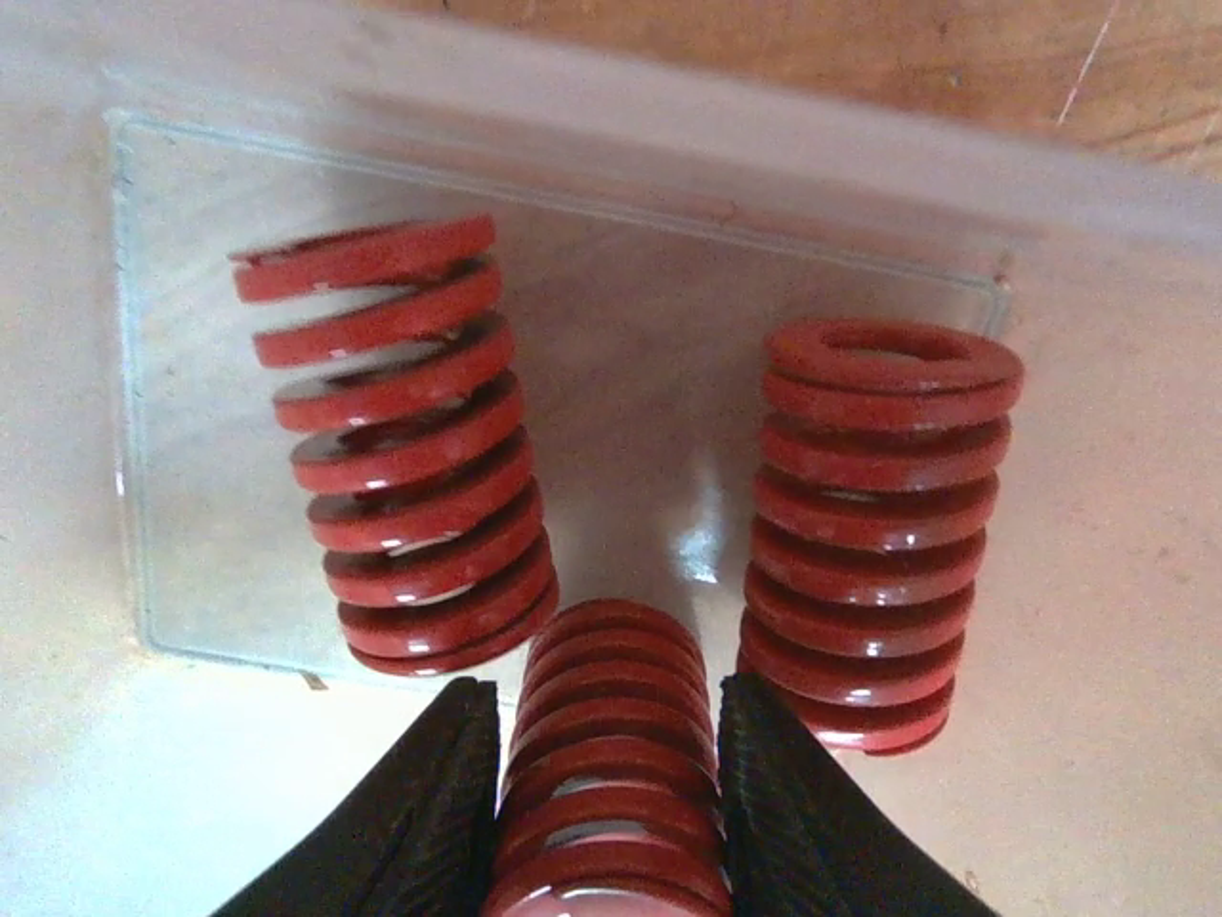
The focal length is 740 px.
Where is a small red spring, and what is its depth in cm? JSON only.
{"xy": [608, 793], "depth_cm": 7.9}
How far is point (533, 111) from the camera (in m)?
0.097
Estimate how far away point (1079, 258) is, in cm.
10.3
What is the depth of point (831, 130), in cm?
9.7
